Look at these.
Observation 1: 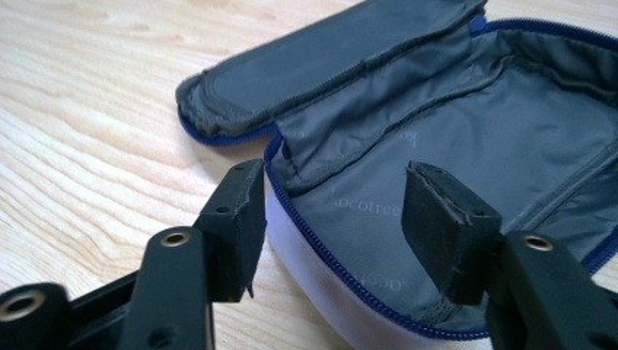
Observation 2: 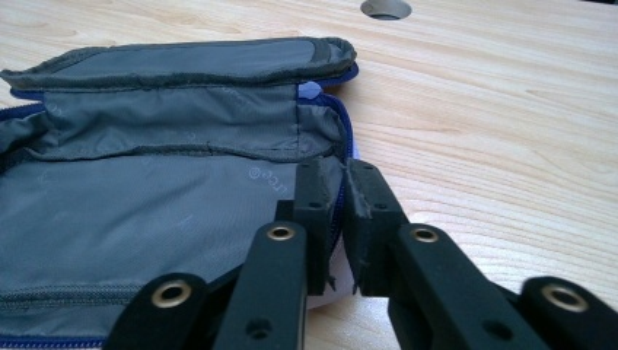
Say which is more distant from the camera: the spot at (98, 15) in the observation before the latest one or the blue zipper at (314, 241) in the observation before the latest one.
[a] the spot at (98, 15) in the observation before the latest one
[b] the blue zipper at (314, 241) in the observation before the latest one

[a]

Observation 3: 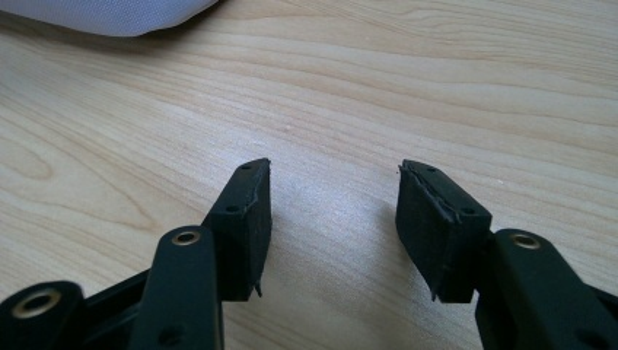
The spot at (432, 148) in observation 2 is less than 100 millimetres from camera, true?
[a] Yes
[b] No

[b]

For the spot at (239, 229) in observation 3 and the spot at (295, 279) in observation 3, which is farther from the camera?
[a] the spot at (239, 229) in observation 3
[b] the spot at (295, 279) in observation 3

[b]

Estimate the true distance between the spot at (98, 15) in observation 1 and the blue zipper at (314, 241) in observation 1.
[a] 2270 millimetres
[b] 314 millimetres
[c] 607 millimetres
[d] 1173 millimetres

[b]

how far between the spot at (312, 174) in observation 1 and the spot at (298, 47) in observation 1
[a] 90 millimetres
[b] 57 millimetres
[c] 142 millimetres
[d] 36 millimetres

[a]

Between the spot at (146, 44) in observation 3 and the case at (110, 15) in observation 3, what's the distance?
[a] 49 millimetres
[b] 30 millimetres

[b]

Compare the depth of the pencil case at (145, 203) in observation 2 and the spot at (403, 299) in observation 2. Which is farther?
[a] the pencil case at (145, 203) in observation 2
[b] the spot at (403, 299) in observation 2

[a]

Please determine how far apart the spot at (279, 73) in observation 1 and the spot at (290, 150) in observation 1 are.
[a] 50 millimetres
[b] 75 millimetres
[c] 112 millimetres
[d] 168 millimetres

[a]

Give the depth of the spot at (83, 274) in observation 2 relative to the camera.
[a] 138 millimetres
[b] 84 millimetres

[a]

